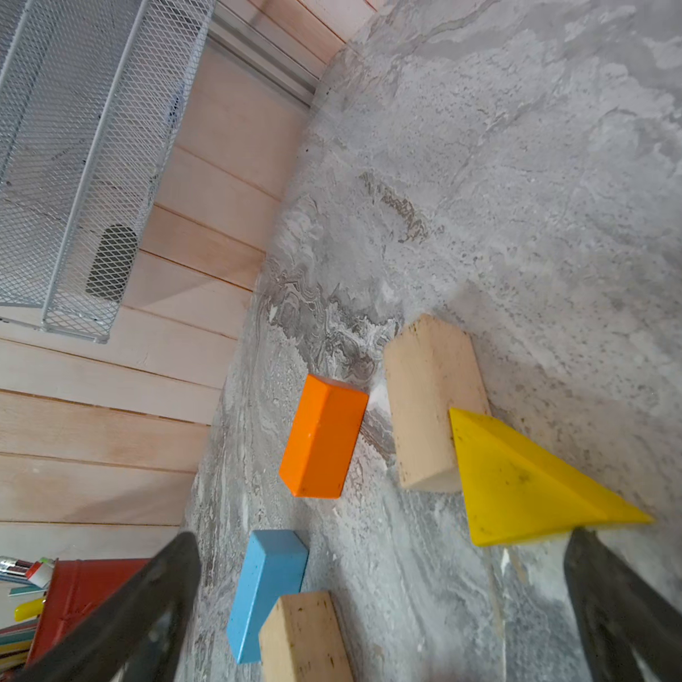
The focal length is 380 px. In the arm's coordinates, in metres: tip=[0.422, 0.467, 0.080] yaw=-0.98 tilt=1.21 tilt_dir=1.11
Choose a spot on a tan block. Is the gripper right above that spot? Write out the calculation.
Tan block: at (431, 367)
Where the gripper would land: (528, 554)
Error right in the image ≈ -0.010 m
Error up in the image ≈ 0.057 m
Image right, in the arm's axes = (cos(yaw), sin(yaw)) = (cos(-0.98), sin(-0.98)) = (0.557, -0.830)
Image up, in the arm's axes = (-sin(yaw), cos(yaw)) = (0.830, 0.557)
Move = error right × image right + error up × image up = -0.010 × (0.557, -0.830) + 0.057 × (0.830, 0.557) = (0.042, 0.040) m
New position = tip + move = (0.422, 0.467) + (0.042, 0.040) = (0.464, 0.507) m
Length of the move = √(0.042² + 0.040²) = 0.058 m
Lined up (within 0.02 m)? 0.058 ≥ 0.02, so no
